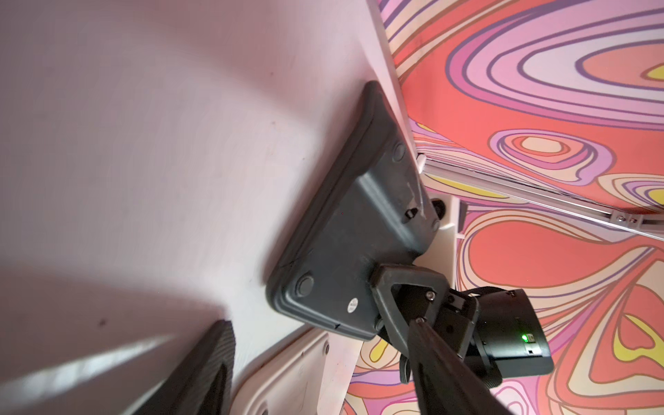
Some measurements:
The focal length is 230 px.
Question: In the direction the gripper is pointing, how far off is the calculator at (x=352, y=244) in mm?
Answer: Still 55 mm.

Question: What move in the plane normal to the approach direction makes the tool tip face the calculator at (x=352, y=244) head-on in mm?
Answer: I'd say 12 mm to the right and 3 mm up.

